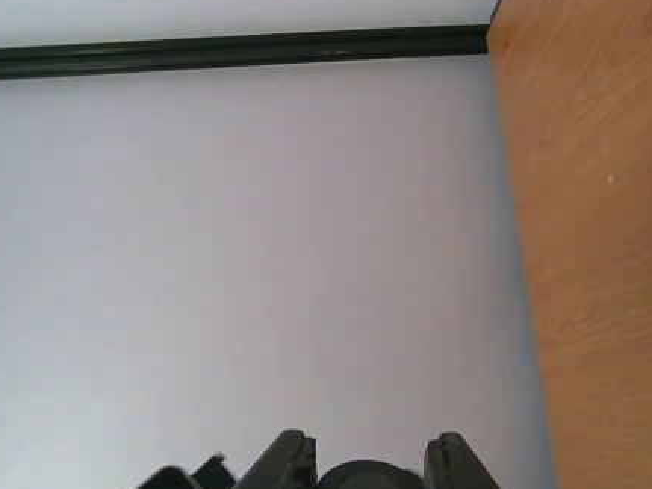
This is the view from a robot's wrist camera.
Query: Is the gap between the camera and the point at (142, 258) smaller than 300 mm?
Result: no
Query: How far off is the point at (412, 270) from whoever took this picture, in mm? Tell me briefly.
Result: The camera is 729 mm from the point at (412, 270).
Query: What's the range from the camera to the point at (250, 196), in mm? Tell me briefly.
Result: 759 mm or so.
